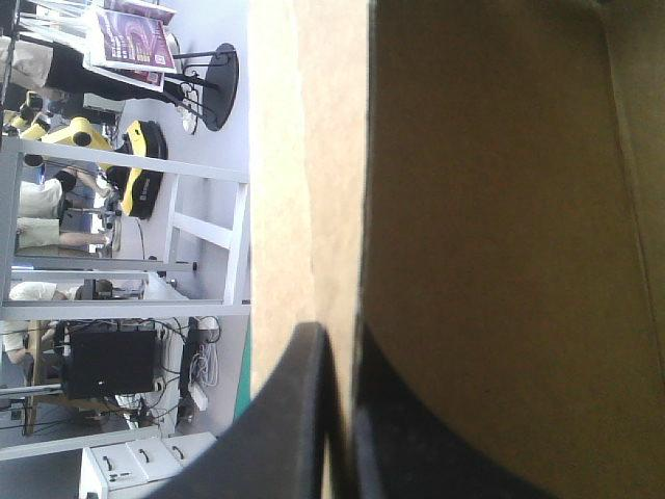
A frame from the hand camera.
The distance between the camera and the surface at x=118, y=230 comes out to 13.4 feet.
In the real scene, the surface at x=244, y=443 and the surface at x=101, y=375 are separated by 9.1 feet, point to point.
In the comparison between the surface at x=123, y=264 and the surface at x=244, y=443, the closer to the camera is the surface at x=244, y=443.
From the surface at x=118, y=230 to the surface at x=193, y=127 it is 4.7 feet.
